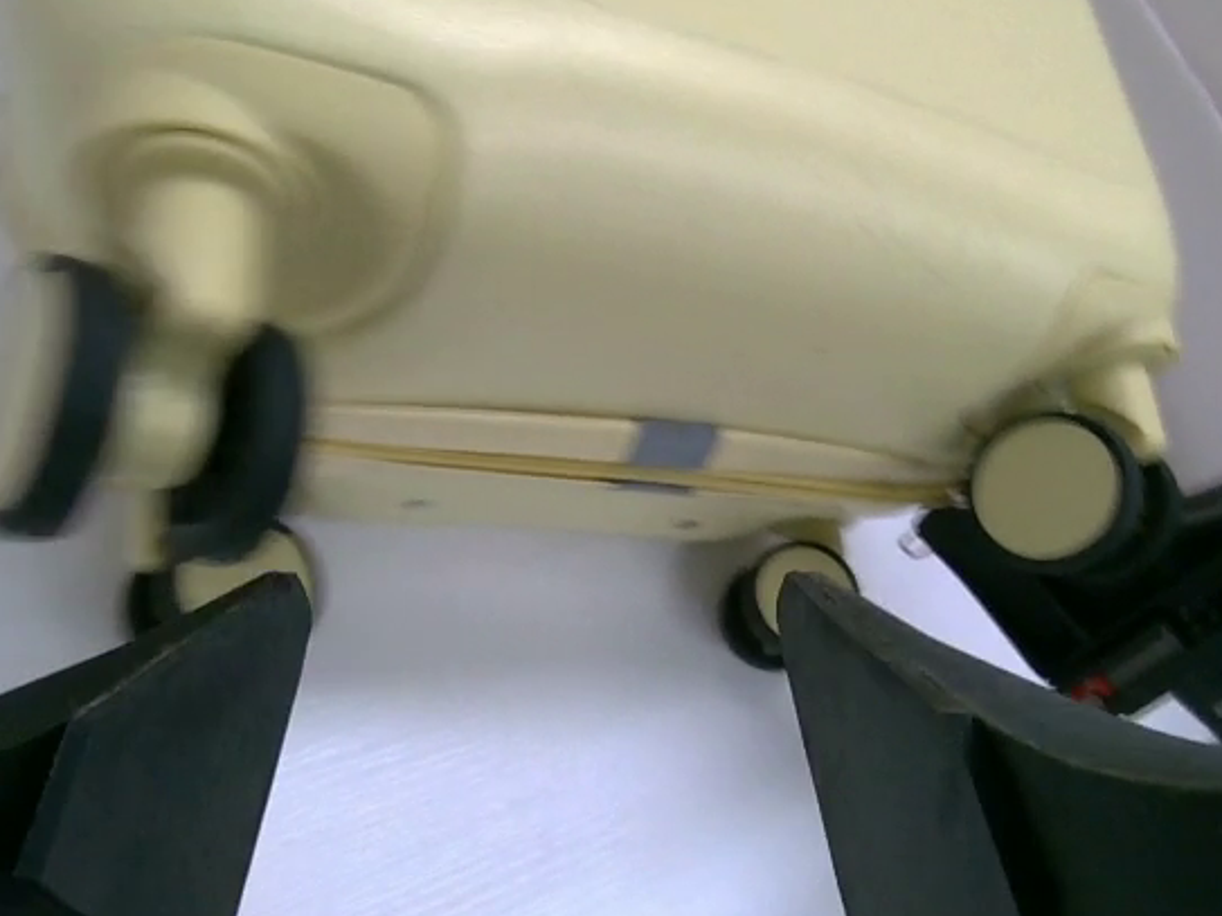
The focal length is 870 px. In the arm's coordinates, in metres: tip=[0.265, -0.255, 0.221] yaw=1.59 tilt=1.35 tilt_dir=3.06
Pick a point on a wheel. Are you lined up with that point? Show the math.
Wheel: pixel (1058, 485)
Where the gripper would land if lowered straight down: (313, 754)
Offset right in the picture ≈ 0.204 m
Offset up in the picture ≈ 0.074 m
Picture right, in the arm's axes = (cos(yaw), sin(yaw)) = (cos(1.59), sin(1.59)) = (-0.019, 1.000)
Picture up, in the arm's axes = (-sin(yaw), cos(yaw)) = (-1.000, -0.019)
Move = offset right × picture right + offset up × picture up = 0.204 × (-0.019, 1.000) + 0.074 × (-1.000, -0.019) = (-0.078, 0.203) m
Target = tip + move = (0.265, -0.255) + (-0.078, 0.203) = (0.187, -0.052) m
Length of the move = √((-0.078)² + 0.203²) = 0.217 m
Lined up (within 0.02 m)? 0.217 ≥ 0.02, so no
